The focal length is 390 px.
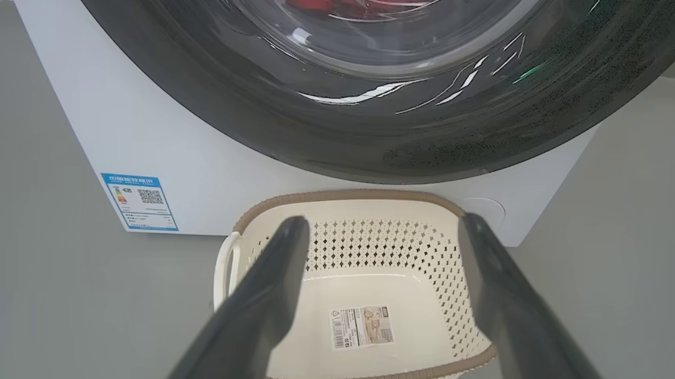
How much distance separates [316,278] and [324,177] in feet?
0.517

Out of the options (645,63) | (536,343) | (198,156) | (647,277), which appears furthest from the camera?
(647,277)

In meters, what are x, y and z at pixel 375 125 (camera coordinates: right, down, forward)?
(0.039, -0.065, 0.392)

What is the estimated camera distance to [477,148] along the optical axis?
385mm

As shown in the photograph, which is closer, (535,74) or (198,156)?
(535,74)

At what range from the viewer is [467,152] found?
15.32 inches

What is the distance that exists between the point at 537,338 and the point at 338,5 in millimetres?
383

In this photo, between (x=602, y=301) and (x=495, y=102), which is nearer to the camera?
(x=495, y=102)

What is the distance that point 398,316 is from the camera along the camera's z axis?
0.520 meters

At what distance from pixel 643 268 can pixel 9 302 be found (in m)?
0.953

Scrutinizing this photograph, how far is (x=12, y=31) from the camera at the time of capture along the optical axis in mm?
881

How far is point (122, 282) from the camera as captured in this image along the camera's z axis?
514mm

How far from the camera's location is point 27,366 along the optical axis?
1.428 feet

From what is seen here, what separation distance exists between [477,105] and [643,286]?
525 mm

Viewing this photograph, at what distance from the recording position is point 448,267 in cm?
51.9

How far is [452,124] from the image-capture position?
37.9 centimetres

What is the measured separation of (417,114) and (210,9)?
212 millimetres

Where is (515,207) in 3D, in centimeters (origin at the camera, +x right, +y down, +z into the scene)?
(24.3, 2.5, 49.9)

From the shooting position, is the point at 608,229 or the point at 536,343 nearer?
the point at 536,343

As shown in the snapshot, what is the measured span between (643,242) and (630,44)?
55.8cm

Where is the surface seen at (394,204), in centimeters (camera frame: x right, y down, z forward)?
(7.7, 2.1, 51.1)

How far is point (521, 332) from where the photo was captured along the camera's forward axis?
0.224ft

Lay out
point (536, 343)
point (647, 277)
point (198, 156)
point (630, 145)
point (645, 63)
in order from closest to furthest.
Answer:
point (536, 343) < point (645, 63) < point (198, 156) < point (647, 277) < point (630, 145)
